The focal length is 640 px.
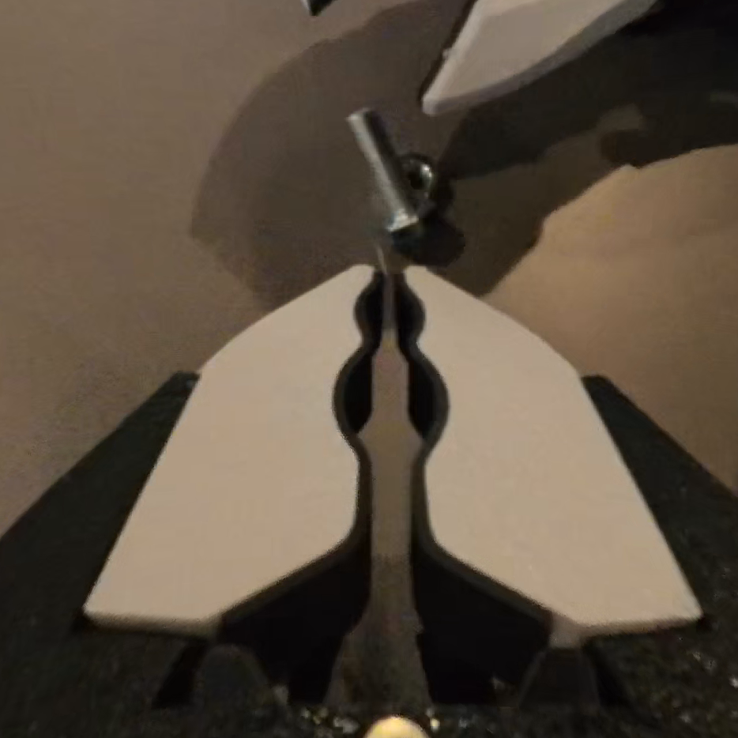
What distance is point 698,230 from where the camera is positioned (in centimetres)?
20.8

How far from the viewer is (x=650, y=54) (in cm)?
23.0

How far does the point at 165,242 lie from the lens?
0.18 metres

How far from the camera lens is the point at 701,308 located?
0.20 m

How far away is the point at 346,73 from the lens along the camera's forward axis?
209 millimetres

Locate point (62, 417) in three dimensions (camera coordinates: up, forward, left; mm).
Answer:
(-11, 169, 79)

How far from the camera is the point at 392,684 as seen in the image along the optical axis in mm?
160

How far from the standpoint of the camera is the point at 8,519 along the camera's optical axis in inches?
6.32

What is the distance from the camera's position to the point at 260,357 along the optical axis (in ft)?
0.33

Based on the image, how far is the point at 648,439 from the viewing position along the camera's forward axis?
0.09 metres
